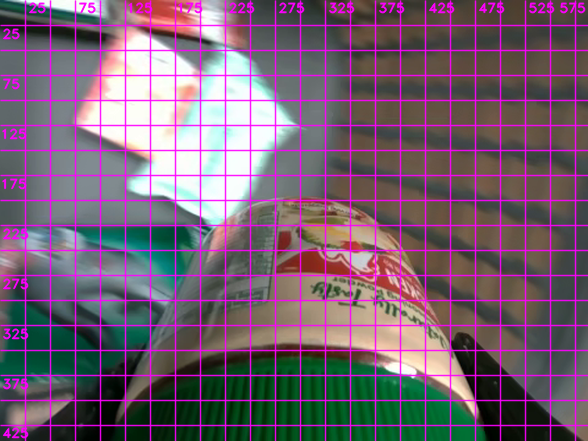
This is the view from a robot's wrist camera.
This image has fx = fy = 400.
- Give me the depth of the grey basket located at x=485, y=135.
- approximately 26cm
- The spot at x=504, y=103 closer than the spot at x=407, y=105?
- yes
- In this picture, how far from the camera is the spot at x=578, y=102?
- approximately 21cm
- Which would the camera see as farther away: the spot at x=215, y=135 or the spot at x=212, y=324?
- the spot at x=215, y=135
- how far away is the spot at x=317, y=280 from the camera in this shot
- approximately 8cm
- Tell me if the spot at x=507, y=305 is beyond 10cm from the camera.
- yes
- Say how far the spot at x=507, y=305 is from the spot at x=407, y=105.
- approximately 16cm
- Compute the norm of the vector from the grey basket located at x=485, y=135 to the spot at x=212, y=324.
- approximately 25cm
